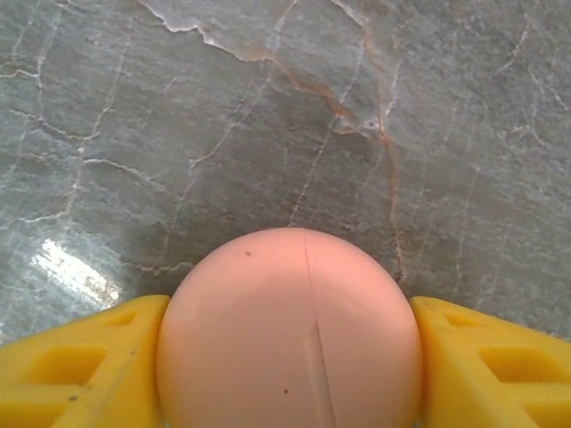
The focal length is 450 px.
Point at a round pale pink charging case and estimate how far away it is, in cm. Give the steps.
Pixel: (290, 331)
Edges: (162, 328), (416, 328)
Size in the image = 416 - 162 = 254 px
True size: about 4.5 cm
Distance = focal length * true size / size in the image = 450 * 4.5 / 254 = 8.0 cm
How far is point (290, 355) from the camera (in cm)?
7.4
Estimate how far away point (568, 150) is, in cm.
9.2
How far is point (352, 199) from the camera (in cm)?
9.3
